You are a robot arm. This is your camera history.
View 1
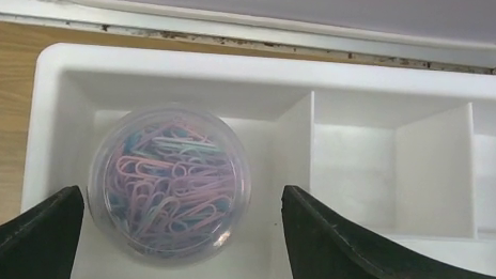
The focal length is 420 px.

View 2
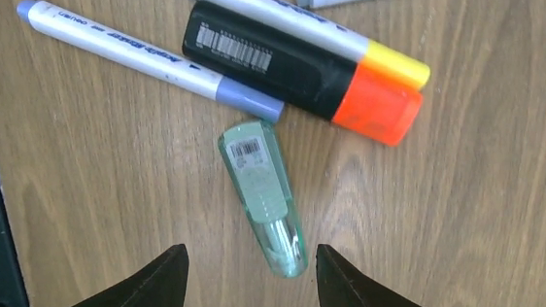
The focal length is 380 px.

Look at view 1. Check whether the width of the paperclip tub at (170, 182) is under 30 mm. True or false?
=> false
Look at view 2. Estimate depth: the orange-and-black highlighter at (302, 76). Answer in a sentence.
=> The distance between the lens and the orange-and-black highlighter at (302, 76) is 162 mm.
